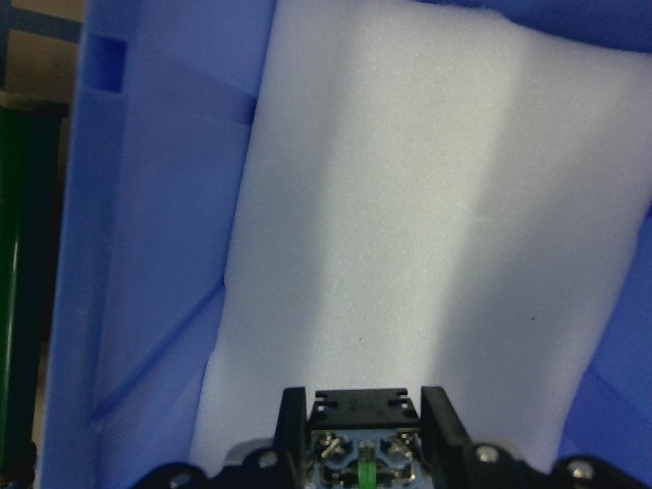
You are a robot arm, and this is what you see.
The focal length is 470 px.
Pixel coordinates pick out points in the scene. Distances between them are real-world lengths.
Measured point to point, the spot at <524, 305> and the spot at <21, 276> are 21 cm apart.
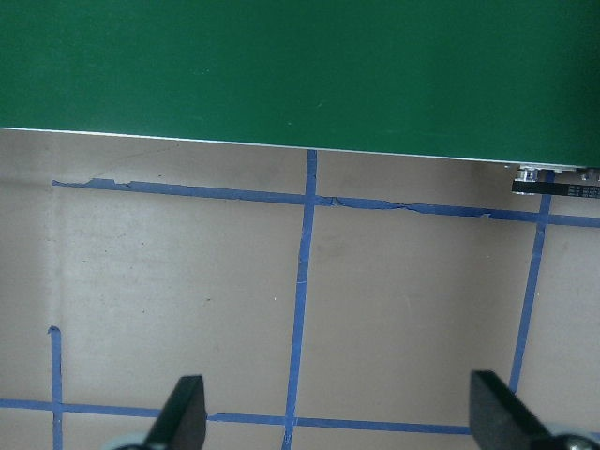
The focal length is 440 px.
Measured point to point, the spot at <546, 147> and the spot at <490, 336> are 21 cm apart.
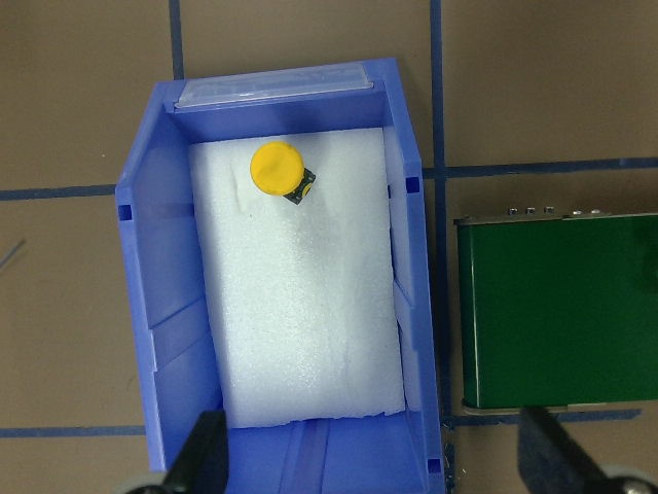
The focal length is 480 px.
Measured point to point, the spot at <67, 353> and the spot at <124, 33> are 31 cm apart.
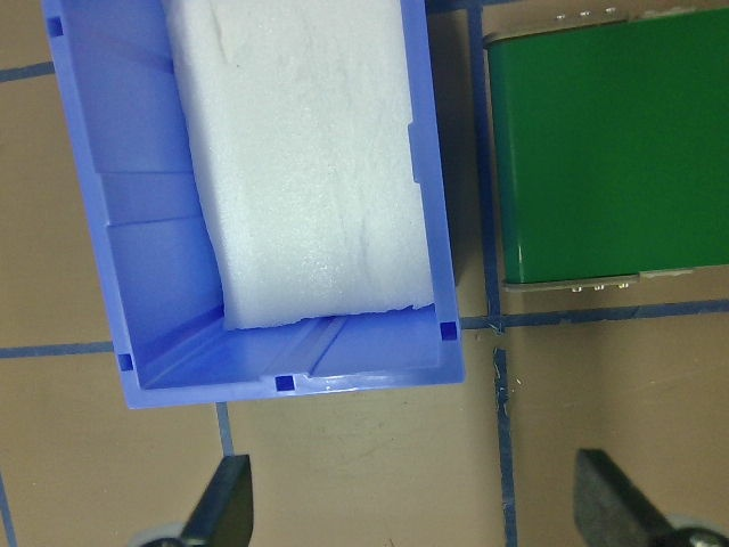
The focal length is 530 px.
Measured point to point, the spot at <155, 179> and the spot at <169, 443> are 25 cm apart.
